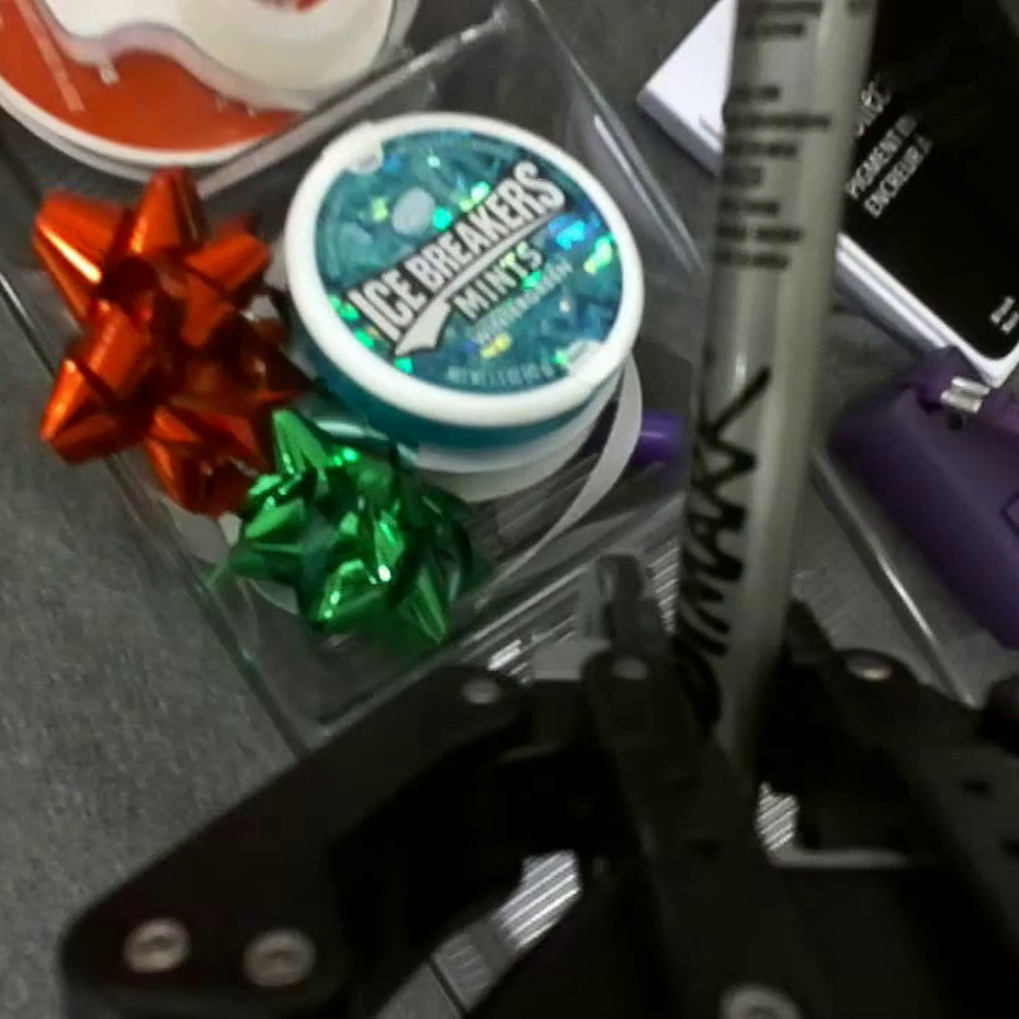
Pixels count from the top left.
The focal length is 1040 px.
Tell me if the green bow at (354, 530) would slide into a 2.2 cm opening without touching the sides. Answer yes or no.
=> No
Judging from the image, how far is the red bow at (164, 346) from the mint tin at (467, 276), in centimetres? Tell me briefly.
=> Estimated: 6.4 cm.
Give the true size of the green bow at (354, 530) along its longest axis. (in centimetres) Answer in a sentence.
=> I'd say 5.6 cm.
How far off is the green bow at (354, 530) from the grey marker at (779, 355), in centimetres? Tell me briefly.
=> Approximately 11.6 cm.
Of the grey marker and the mint tin, which has the smaller depth? Answer in a sentence.
=> The grey marker is the nearer one.
